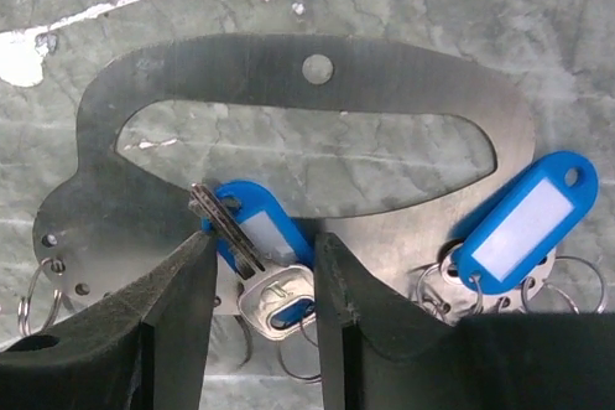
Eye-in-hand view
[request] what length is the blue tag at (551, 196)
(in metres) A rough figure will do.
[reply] 0.05 metres
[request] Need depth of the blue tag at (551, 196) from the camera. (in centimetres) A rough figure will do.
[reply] 15 centimetres
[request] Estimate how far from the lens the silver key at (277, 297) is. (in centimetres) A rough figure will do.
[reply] 16 centimetres
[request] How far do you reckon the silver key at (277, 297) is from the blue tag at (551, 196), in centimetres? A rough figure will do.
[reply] 8 centimetres
